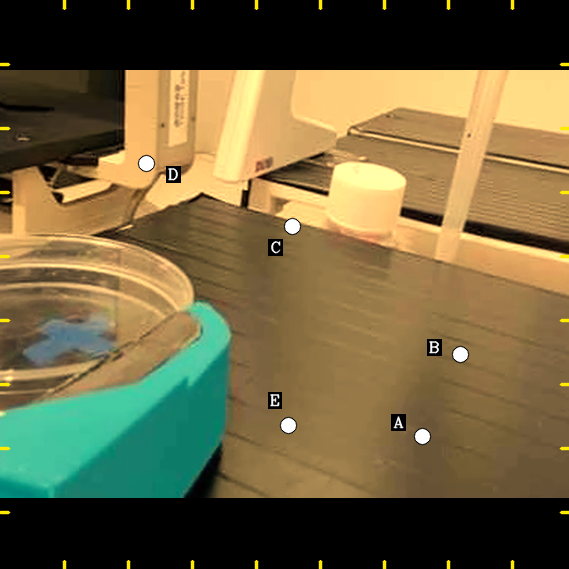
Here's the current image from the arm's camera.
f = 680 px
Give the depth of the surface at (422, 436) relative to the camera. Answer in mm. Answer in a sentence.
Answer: The range from the camera to the surface at (422, 436) is 188 mm.
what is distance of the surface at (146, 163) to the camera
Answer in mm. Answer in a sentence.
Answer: From the viewpoint of this photo, the surface at (146, 163) is 398 mm away.
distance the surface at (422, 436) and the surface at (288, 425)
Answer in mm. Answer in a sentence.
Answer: distance from the surface at (422, 436) to the surface at (288, 425) is roughly 37 mm
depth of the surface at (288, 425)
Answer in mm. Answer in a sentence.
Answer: The distance from the camera to the surface at (288, 425) is 186 mm.
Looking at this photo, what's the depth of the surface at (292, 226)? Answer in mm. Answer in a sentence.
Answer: The surface at (292, 226) has a depth from the camera of 341 mm.
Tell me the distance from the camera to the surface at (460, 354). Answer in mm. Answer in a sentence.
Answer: The distance from the camera to the surface at (460, 354) is 236 mm.
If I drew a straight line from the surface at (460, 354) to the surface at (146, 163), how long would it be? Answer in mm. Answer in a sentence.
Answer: The surface at (146, 163) lies at a distance from the surface at (460, 354) of about 234 mm.
